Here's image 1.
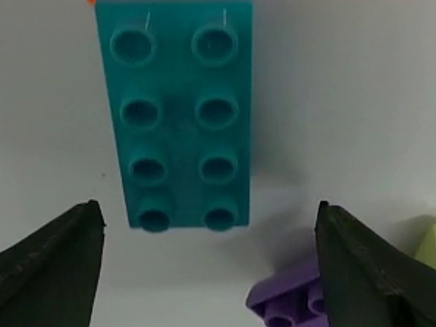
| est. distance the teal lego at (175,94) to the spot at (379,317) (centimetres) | 6.1 |
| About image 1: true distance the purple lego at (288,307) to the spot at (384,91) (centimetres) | 6.8 |
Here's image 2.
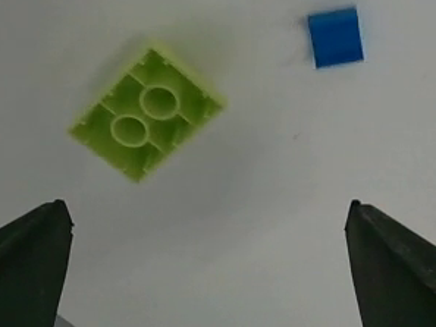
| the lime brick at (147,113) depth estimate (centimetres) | 18.9 |
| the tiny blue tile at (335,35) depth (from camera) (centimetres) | 18.2 |
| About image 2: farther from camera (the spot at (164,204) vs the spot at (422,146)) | spot at (164,204) |
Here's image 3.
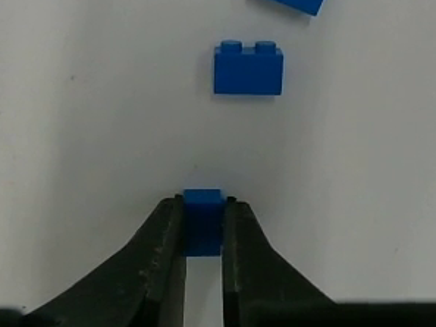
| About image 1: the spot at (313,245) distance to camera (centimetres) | 17.6 |
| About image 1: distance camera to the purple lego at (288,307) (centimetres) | 16.7 |
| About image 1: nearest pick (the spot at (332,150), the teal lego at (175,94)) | teal lego at (175,94) |
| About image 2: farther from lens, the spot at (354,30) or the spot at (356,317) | spot at (356,317) |
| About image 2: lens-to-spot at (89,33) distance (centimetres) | 19.8 |
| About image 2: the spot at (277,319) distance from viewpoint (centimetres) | 27.7 |
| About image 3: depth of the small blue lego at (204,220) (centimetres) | 14.5 |
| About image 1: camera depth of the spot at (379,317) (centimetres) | 8.9 |
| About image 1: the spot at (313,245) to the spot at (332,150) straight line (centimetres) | 3.8 |
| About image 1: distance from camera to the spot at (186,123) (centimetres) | 12.7 |
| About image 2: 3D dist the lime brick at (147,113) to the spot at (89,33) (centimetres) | 3.7 |
